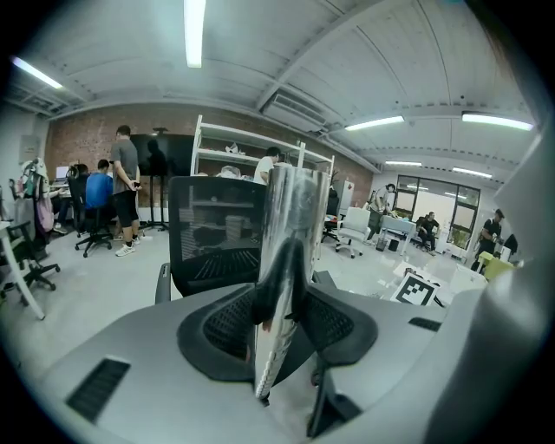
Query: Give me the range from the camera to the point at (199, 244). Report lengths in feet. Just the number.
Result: 1.6
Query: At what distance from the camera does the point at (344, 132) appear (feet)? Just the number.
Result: 10.7
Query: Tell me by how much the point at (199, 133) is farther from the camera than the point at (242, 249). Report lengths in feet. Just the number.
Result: 3.5
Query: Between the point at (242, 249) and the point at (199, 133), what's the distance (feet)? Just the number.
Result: 7.0
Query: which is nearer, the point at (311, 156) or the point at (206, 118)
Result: point at (206, 118)
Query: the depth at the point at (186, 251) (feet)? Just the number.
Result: 1.5
